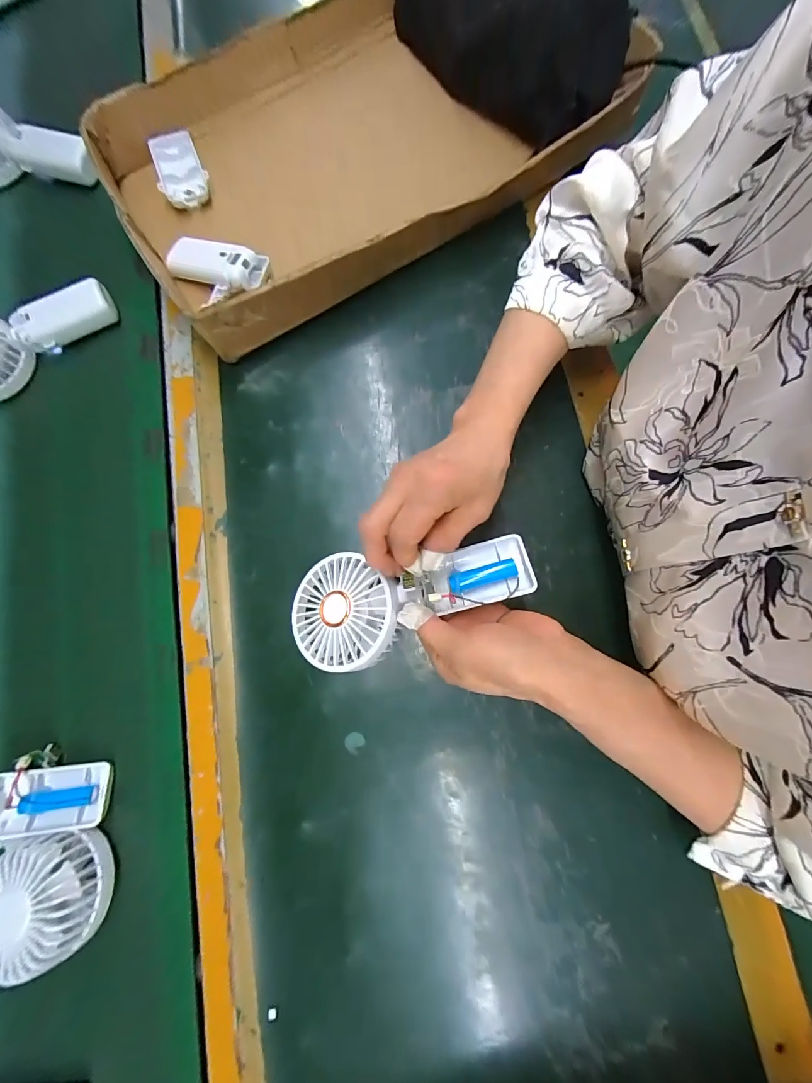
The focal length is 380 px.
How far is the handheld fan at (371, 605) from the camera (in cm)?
28.0
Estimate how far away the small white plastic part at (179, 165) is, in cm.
40.7
